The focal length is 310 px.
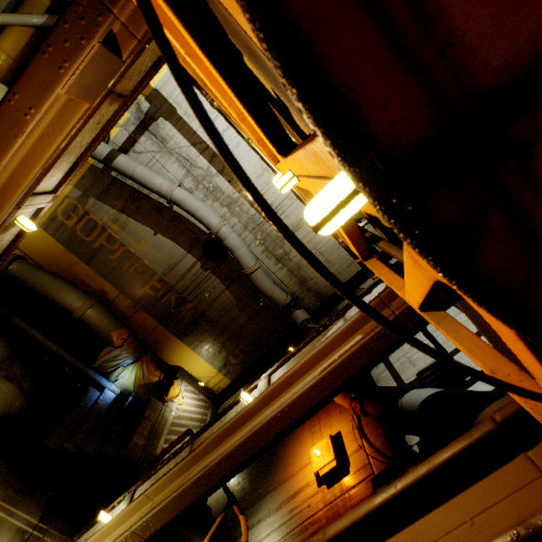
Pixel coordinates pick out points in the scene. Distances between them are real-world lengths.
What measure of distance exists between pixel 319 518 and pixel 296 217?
7361 mm

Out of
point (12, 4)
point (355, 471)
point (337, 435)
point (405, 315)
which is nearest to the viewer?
point (405, 315)

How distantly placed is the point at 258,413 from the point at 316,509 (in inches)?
120

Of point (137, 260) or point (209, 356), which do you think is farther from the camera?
point (209, 356)

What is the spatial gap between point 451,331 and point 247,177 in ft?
5.32

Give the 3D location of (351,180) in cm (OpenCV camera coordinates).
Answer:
(11, -12, 40)

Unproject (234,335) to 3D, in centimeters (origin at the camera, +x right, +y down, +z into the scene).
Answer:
(-128, 227, 1083)

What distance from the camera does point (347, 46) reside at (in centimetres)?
36

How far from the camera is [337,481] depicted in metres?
5.43

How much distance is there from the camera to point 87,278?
10080mm

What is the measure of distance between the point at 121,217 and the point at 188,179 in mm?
2389

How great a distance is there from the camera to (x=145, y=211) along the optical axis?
9470 millimetres

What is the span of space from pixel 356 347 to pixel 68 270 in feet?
33.3

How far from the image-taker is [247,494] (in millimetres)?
6872

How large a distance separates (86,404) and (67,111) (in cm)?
837

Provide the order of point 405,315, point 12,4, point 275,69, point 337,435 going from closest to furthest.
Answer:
point 275,69
point 405,315
point 337,435
point 12,4

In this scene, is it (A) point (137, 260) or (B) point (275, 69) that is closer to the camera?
(B) point (275, 69)

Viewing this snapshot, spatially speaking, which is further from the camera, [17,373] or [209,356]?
[209,356]

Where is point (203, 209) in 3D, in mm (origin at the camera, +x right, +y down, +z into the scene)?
(-1817, -1665, 8343)

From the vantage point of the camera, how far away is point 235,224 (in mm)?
9657

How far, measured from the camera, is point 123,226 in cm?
960

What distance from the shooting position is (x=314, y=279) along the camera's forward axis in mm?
10261

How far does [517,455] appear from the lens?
162cm
